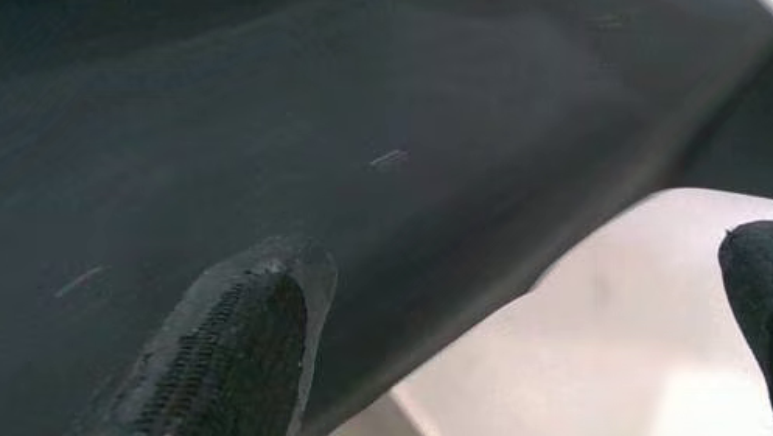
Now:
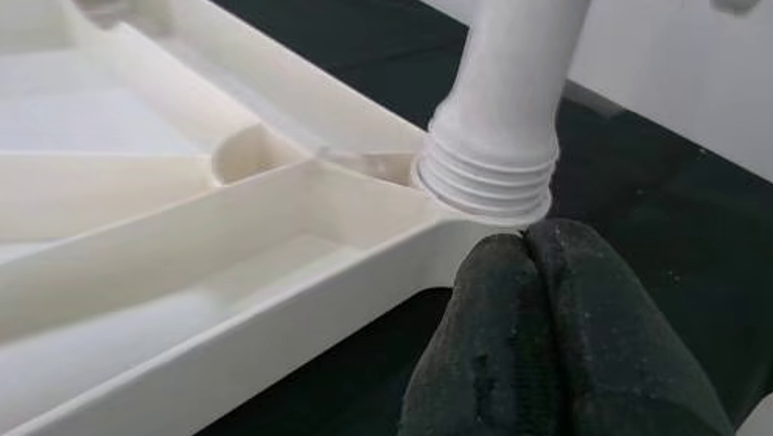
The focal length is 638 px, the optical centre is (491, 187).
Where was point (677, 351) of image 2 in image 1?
on the gripper
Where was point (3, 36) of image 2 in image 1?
out of view
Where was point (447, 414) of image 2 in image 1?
on the gripper
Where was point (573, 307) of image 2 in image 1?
on the gripper
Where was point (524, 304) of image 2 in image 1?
on the gripper
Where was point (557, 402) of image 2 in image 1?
on the gripper
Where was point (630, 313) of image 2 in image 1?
on the gripper
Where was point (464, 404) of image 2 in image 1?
on the gripper
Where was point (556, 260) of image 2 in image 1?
on the gripper
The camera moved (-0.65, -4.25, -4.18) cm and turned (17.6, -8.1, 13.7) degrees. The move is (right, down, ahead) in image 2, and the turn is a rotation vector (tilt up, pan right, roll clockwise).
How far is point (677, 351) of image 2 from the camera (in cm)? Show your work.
In image 1: it moves with the camera, so can't triangulate
Estimated depth ≈ 6.6 cm
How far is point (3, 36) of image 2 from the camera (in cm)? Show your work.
In image 1: out of view, so can't triangulate
Estimated depth ≈ 31.0 cm
